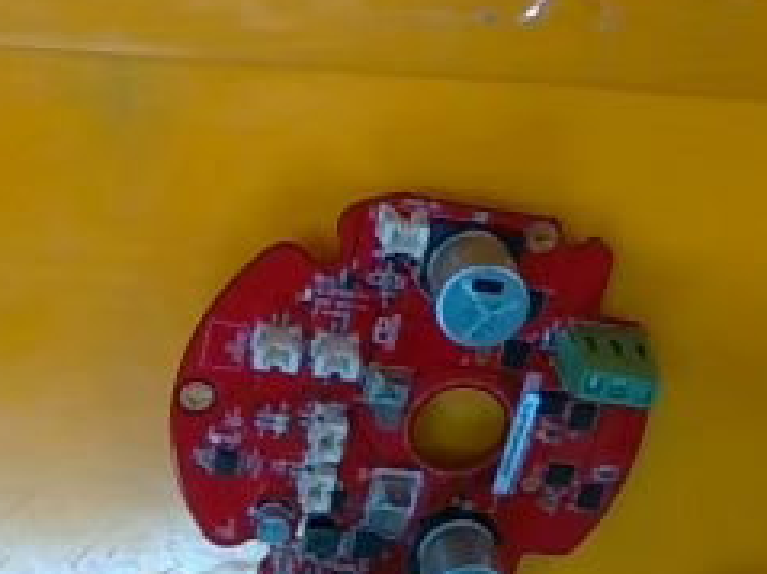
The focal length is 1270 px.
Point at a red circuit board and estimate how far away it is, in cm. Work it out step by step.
Location: (239, 447)
Endpoints: (175, 450), (556, 374)
Size in pixels = sqrt((556 - 175)^2 + (450 - 374)^2) = 389 px
Physical size ≈ 7.3 cm
Distance from the camera = focal length * physical size / size in pixels = 1270 * 7.3 / 389 = 23.8 cm
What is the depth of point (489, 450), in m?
0.25
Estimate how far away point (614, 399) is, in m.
0.23
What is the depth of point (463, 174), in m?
0.23
